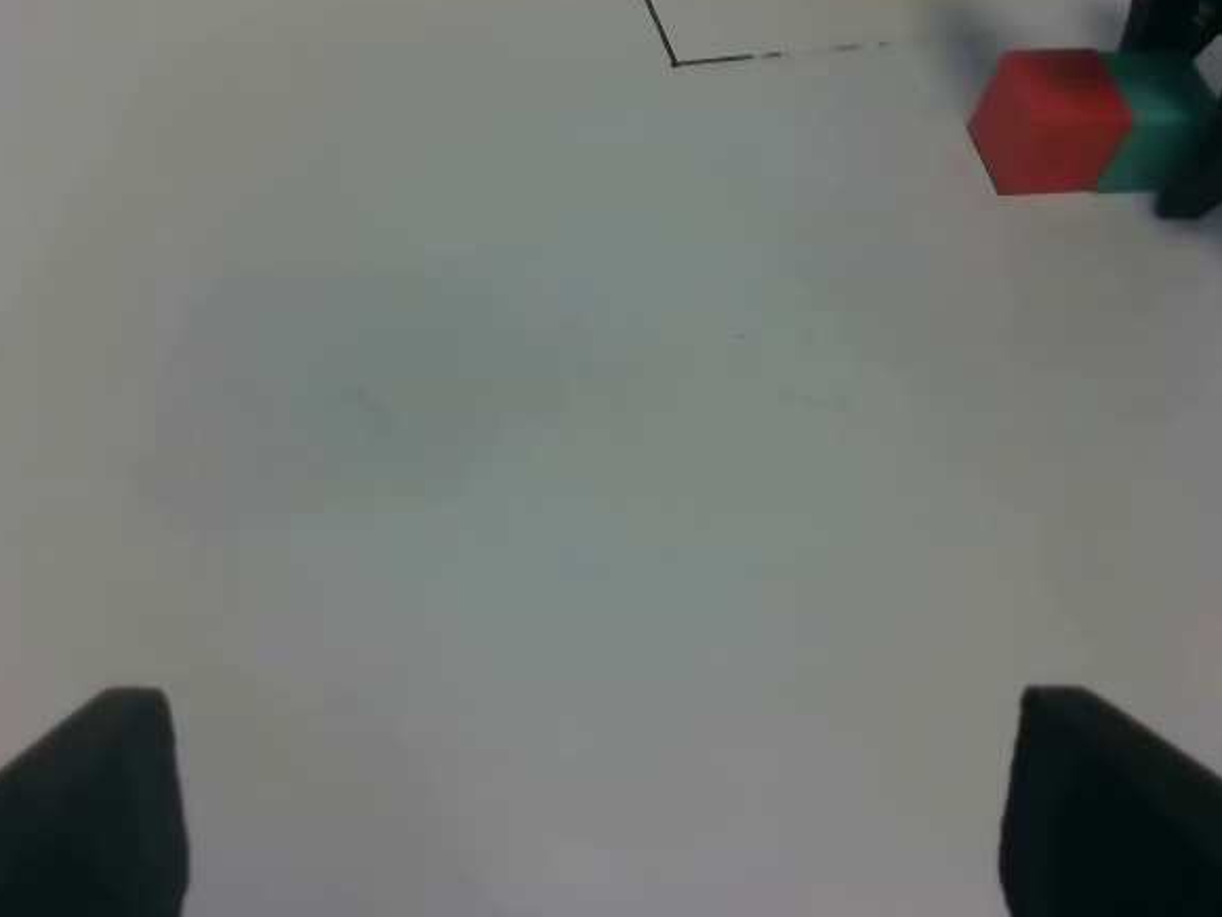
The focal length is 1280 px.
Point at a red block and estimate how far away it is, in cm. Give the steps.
Pixel: (1052, 118)
Edges: (970, 124), (1132, 118)
Size in the image = √((1132 - 970)² + (124 - 118)²) = 162 px
Physical size ≈ 5.9 cm
Depth = focal length × physical size / size in the image = 1280 × 5.9 / 162 = 46.6 cm
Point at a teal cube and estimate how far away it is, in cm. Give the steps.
Pixel: (1170, 97)
Edges: (1153, 190), (1160, 54)
Size in the image = √((1160 - 1153)² + (190 - 54)²) = 136 px
Physical size ≈ 4.9 cm
Depth = focal length × physical size / size in the image = 1280 × 4.9 / 136 = 46.1 cm
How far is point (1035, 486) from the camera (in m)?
0.41
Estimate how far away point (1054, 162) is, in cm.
47.0
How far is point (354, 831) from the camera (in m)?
0.33
